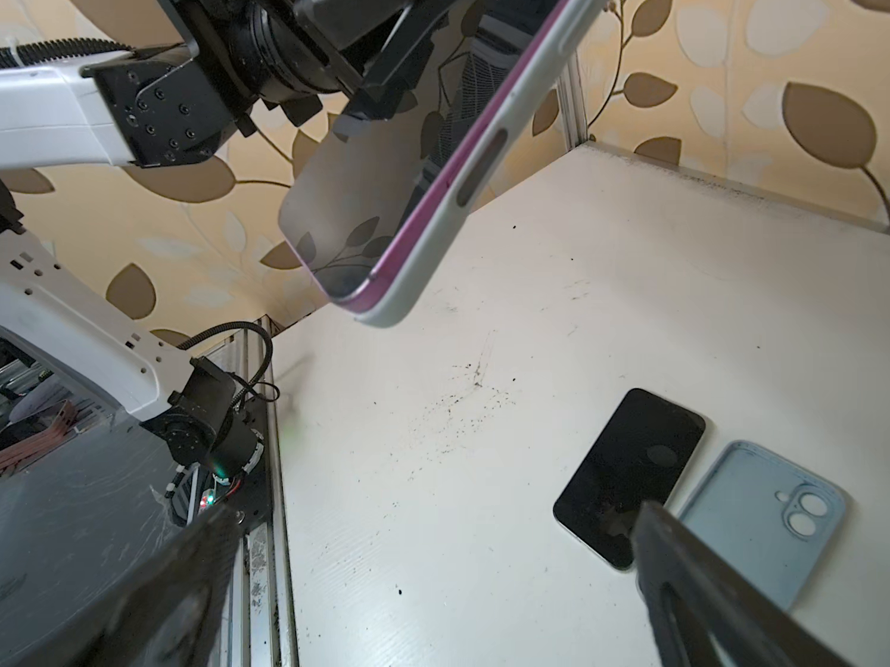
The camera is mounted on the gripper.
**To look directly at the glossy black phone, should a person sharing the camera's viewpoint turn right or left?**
Right

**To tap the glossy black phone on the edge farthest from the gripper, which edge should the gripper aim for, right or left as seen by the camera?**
Right

